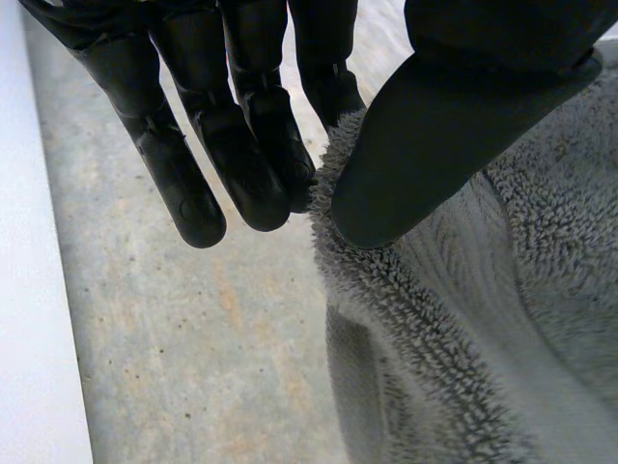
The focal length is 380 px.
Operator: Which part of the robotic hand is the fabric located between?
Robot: The fabric is between the thumb and a finger of the robotic hand.
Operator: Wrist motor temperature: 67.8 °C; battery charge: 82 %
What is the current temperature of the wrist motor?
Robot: 67.8 °C
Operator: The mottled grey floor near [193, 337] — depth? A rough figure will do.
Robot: approx. 52 cm
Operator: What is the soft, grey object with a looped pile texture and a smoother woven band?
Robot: The object is a grey towel.
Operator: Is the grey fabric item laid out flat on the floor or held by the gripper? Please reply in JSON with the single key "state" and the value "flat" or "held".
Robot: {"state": "held"}
